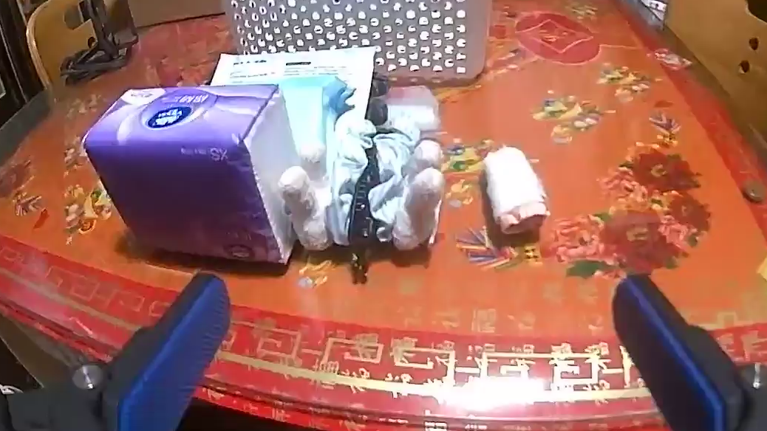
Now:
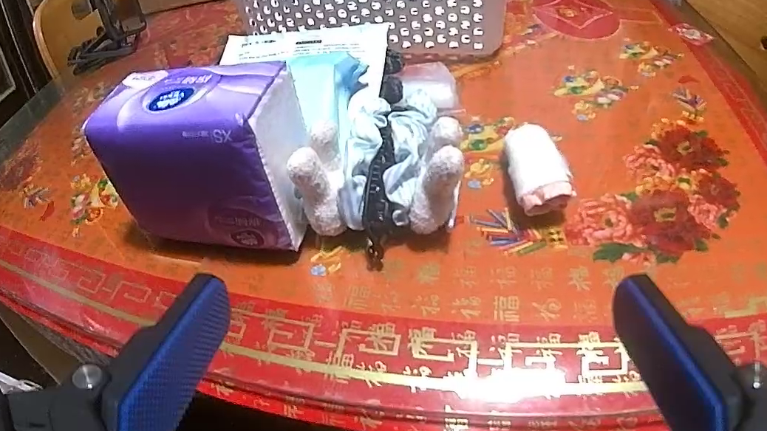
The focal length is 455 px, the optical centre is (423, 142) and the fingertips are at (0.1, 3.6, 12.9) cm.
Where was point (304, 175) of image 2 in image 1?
[294, 192]
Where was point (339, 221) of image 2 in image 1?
[326, 237]
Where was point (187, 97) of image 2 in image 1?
[185, 115]
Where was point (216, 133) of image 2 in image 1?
[213, 152]
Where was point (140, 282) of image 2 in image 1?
[133, 290]
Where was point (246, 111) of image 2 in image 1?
[241, 131]
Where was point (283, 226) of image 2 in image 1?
[273, 240]
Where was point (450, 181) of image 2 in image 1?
[431, 201]
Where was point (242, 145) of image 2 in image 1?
[237, 164]
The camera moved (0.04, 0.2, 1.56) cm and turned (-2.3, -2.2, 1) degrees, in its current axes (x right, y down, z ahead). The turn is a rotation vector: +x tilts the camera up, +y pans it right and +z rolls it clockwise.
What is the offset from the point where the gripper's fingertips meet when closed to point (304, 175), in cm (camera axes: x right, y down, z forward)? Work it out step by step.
Same point in image 1: (294, 192)
Lens distortion: too large to triangulate
Depth: about 23.0 cm
Right of the camera: about -6.2 cm
Down from the camera: about 1.7 cm
From the fingertips = (right, down, depth) - fingertips = (-6.2, 1.7, 23.0) - (0.1, 3.6, 12.9) = (-6.3, -1.9, 10.1) cm
Would closing now pinch that exact spot? no
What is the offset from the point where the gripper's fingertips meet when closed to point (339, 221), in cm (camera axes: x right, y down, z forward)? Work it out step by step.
Same point in image 1: (326, 237)
Lens distortion: small
Corrected for the turn = (326, 237) rotated by (2.3, 2.2, -1) degrees = (346, 219)
Disparity in x = 346 - 339 = 7 px, too small to triangulate
Depth: about 24.9 cm
Right of the camera = (x - centre x) * depth / focal length = (339 - 423) * 24.9 / 455 = -4.6 cm
Down from the camera = (y - centre y) * depth / focal length = (221 - 142) * 24.9 / 455 = 4.3 cm
From the fingertips = (right, down, depth) - fingertips = (-4.6, 4.3, 24.9) - (0.1, 3.6, 12.9) = (-4.7, 0.7, 12.0) cm
Would closing now pinch that exact spot? no
